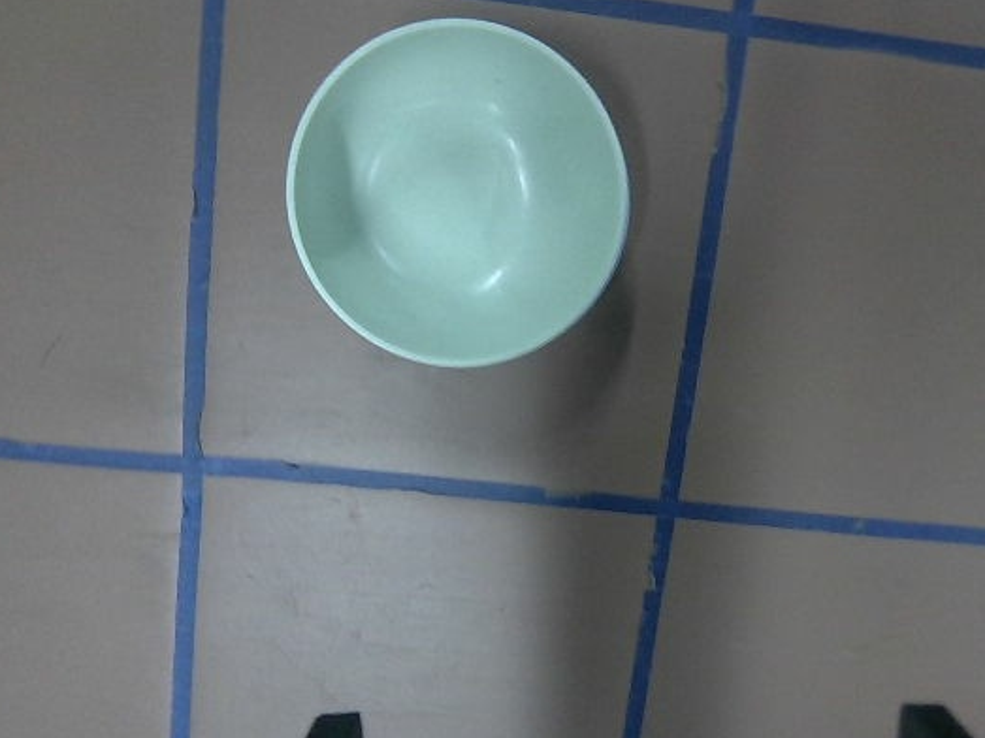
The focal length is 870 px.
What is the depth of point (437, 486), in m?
0.447
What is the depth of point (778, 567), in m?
0.464
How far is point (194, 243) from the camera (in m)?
0.418
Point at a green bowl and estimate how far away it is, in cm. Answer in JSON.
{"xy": [458, 172], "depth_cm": 40.7}
